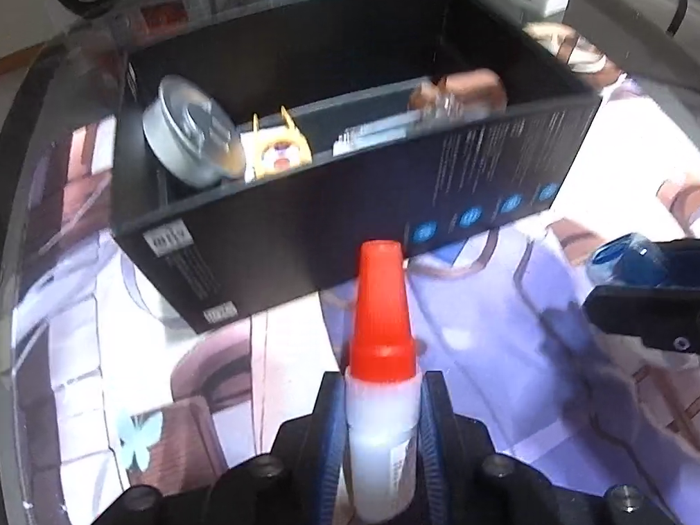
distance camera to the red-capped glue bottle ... 4.4 inches
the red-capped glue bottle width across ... 0.8 inches
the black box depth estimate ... 5.0 inches
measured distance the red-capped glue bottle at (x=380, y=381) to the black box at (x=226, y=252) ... 2.4 inches
